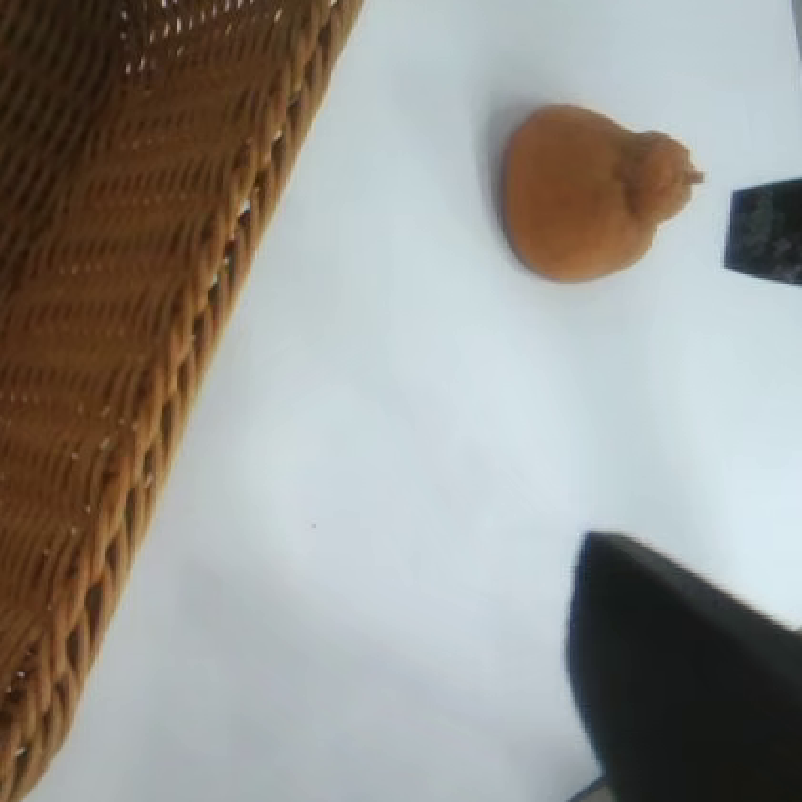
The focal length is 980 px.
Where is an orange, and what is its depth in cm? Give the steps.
Location: (587, 187)
Endpoints: (500, 172), (661, 224)
Apparent size = √((661 - 500)² + (224 - 172)²) = 169 px
Actual size ≈ 7.6 cm
Distance from the camera = focal length · actual size / apparent size = 980 · 7.6 / 169 = 44.1 cm
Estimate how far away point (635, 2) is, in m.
0.535
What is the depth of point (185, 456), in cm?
36.8
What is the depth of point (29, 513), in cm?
25.1
